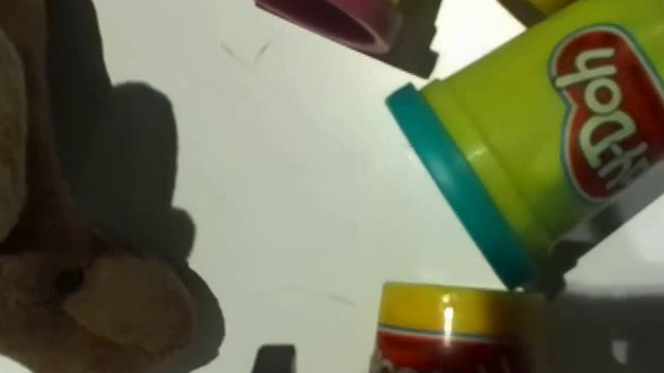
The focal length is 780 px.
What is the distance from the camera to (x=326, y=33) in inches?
7.91

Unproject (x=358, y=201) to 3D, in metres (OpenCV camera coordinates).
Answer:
(0.007, 0.004, 0.207)

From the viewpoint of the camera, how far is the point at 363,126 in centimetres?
20.6

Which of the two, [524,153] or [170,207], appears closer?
[524,153]

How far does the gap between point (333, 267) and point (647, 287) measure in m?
0.080

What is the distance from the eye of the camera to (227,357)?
22.0 cm

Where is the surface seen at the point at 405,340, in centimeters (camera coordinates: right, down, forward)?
(1.6, 3.4, 16.5)

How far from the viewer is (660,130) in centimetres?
15.0

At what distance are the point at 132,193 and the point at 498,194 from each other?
12.0 cm

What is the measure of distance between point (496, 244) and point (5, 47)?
11.0 centimetres

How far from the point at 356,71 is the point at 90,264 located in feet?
0.276

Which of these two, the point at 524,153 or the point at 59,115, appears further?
the point at 59,115

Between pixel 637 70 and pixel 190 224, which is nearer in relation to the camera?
pixel 637 70

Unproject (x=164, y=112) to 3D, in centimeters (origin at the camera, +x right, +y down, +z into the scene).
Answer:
(-4.7, -2.1, 22.5)

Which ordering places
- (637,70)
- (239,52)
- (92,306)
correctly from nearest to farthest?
(637,70) < (92,306) < (239,52)

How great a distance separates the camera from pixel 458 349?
159mm

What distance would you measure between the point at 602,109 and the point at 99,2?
0.149 m

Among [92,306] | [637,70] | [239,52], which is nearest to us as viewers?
[637,70]

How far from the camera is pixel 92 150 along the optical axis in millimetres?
233

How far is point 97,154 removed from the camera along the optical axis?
232 millimetres

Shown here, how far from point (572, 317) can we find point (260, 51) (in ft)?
0.355

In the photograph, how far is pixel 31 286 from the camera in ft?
0.599

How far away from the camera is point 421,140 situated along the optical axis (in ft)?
0.502
